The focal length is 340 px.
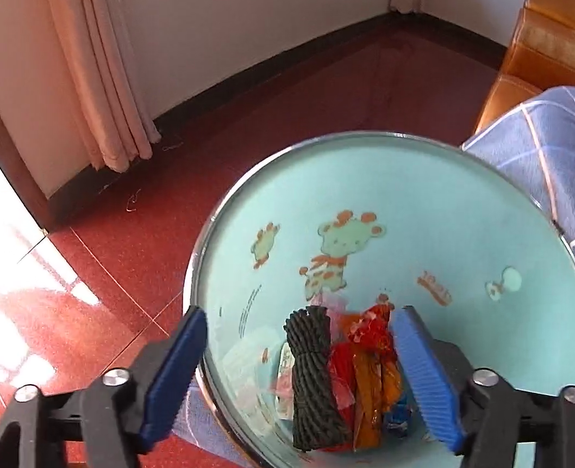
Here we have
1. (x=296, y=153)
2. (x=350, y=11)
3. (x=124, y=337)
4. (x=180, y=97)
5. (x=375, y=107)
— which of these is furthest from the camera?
(x=350, y=11)

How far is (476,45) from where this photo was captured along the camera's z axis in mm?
1960

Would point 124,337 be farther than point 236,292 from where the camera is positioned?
Yes

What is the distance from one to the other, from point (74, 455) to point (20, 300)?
476 mm

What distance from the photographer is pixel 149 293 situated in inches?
30.87

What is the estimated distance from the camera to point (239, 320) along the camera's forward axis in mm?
207

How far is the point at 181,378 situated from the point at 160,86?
1.111 meters

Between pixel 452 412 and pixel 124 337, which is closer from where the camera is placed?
pixel 452 412

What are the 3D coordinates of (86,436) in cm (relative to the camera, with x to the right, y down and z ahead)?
(-4.3, 4.3, 5.2)

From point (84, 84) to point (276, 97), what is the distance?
854 mm

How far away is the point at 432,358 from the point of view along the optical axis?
8.2 centimetres

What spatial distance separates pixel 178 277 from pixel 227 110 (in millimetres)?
742

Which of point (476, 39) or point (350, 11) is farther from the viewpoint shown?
point (476, 39)

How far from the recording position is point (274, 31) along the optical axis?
125.9 cm

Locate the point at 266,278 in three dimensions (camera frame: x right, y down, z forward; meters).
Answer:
(-0.016, 0.032, 0.240)

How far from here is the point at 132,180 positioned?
1009mm

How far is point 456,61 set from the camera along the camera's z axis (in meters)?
1.769

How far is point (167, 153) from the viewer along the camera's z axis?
108.9 centimetres

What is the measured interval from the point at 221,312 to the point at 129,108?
802mm

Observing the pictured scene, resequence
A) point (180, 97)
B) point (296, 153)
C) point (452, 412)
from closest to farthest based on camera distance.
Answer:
point (452, 412)
point (296, 153)
point (180, 97)

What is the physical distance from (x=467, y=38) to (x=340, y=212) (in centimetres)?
261.9

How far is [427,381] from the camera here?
0.080 metres

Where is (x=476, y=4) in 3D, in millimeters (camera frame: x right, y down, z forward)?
(1362, -1666, 1713)
